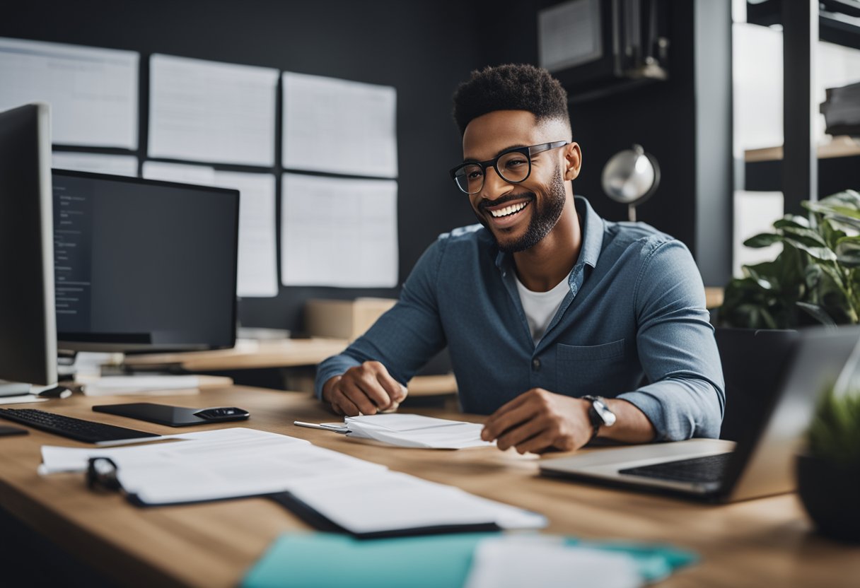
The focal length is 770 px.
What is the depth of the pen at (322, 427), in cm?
117.7
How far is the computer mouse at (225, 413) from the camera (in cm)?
125.7
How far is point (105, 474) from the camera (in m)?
0.77
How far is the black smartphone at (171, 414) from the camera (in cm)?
126.9
